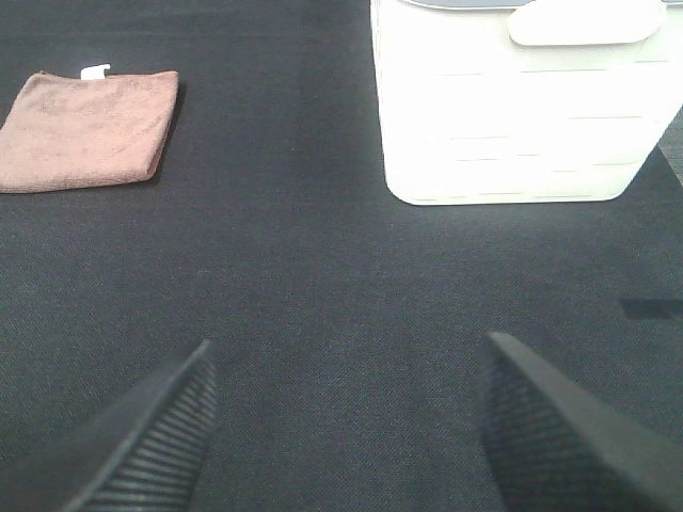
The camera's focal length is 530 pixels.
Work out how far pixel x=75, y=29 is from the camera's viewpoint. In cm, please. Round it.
67 centimetres.

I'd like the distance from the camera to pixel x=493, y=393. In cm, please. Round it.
11 centimetres.

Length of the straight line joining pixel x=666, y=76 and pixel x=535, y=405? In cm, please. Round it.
35 centimetres.

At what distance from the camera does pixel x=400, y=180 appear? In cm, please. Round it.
46 centimetres.

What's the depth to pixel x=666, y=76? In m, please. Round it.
0.36 metres.

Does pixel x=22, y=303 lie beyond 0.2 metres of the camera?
Yes.

